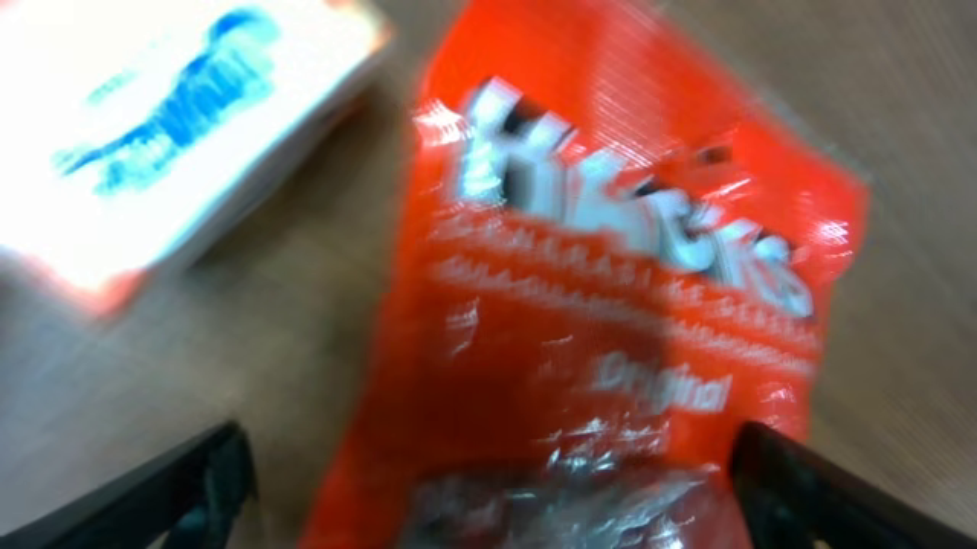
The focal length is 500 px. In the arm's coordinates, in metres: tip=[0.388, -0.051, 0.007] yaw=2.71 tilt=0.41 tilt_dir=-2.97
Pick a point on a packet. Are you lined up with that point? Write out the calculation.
Packet: at (632, 227)
Spot straight below the gripper: (456, 405)
Gap right in the image ≈ 0.024 m
Gap up in the image ≈ 0.043 m
Image right, in the arm's axes = (cos(yaw), sin(yaw)) = (cos(2.71), sin(2.71)) = (-0.908, 0.418)
Image up, in the arm's axes = (-sin(yaw), cos(yaw)) = (-0.418, -0.908)
Move = gap right · image right + gap up · image up = 0.024 · (-0.908, 0.418) + 0.043 · (-0.418, -0.908) = (-0.040, -0.029) m
Target = tip + move = (0.388, -0.051) + (-0.040, -0.029) = (0.348, -0.080) m
Length of the move = √((-0.040)² + (-0.029)²) = 0.049 m
Lined up (within 0.02 m)? 0.049 ≥ 0.02, so no
